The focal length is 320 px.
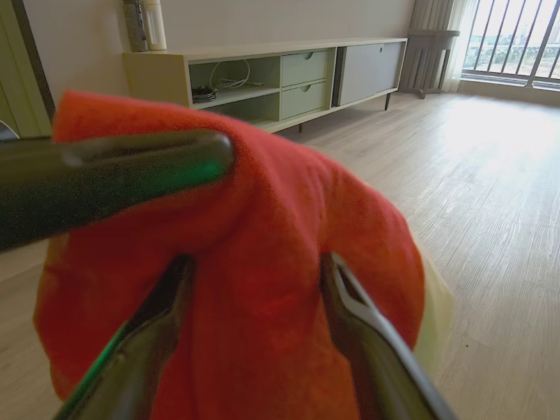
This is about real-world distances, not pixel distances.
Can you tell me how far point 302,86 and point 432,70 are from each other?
1.982 m

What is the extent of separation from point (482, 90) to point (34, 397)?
12.658 ft

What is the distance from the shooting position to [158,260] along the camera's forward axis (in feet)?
0.327

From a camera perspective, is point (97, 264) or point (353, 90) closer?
point (97, 264)

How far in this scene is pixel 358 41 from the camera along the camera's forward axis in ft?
6.048

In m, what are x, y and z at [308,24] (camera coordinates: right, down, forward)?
(0.183, -1.203, 2.068)

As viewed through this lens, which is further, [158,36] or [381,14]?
[381,14]

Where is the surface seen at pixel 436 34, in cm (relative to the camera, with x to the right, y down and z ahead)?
(137.7, -154.9, 288.7)

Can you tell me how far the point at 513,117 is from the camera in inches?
97.05

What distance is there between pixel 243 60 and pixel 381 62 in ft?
3.616

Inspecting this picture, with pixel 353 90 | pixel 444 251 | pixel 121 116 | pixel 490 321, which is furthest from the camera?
pixel 353 90

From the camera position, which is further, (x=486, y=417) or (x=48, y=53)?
(x=48, y=53)

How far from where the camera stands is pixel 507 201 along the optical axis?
1306 mm

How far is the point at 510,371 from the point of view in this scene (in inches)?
25.80

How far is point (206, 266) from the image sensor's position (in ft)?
0.337

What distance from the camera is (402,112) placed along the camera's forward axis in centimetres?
257.1

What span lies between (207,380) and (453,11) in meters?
3.634

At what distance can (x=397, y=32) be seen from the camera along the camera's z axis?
9.796 ft

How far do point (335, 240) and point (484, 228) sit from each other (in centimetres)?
120.6

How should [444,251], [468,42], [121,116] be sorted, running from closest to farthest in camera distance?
1. [121,116]
2. [444,251]
3. [468,42]

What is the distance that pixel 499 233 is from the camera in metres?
1.105

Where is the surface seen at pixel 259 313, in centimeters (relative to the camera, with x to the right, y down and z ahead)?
(-0.7, 3.4, 10.2)
